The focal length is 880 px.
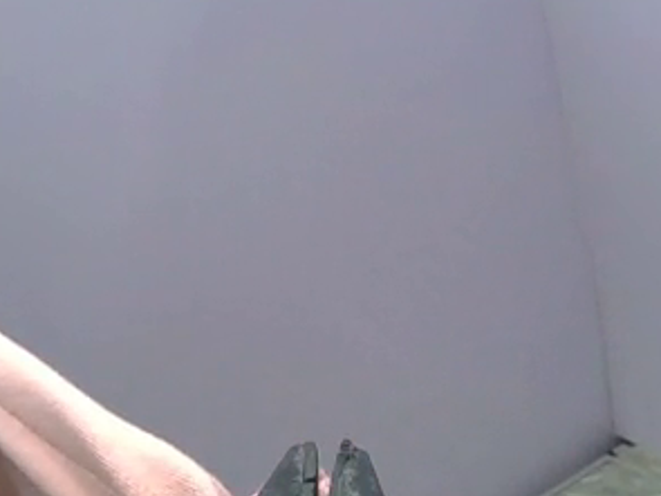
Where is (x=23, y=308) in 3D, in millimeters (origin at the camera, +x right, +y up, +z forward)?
(-273, -55, 794)

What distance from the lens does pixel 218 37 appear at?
0.837 metres

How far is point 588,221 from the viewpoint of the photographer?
106.9cm

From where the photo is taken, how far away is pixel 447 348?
1.020 metres

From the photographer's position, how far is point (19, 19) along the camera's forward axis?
758 mm

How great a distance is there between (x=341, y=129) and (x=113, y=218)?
24.6 cm

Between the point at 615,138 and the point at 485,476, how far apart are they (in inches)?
17.10

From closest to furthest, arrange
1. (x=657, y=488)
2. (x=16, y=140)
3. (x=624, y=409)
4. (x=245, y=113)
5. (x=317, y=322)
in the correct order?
1. (x=16, y=140)
2. (x=245, y=113)
3. (x=317, y=322)
4. (x=657, y=488)
5. (x=624, y=409)

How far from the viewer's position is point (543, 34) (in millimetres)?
1008

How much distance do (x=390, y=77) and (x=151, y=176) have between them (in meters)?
0.269

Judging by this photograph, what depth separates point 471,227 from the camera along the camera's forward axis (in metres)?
1.007

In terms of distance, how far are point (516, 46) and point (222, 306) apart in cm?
43.1

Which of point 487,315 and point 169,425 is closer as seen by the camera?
point 169,425

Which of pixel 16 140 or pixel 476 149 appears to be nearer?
pixel 16 140

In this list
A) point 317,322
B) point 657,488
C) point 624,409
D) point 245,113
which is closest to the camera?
point 245,113

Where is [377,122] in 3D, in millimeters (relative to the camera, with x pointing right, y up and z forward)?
(49, 127, 928)

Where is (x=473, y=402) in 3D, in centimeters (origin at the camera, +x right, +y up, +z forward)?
(17.4, -18.7, 105.2)

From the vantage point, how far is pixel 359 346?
0.964m

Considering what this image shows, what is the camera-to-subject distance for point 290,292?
914mm

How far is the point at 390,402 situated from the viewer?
3.268ft

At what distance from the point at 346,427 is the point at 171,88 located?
15.99 inches

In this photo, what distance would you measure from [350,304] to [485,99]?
0.268 metres

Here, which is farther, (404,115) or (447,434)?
(447,434)
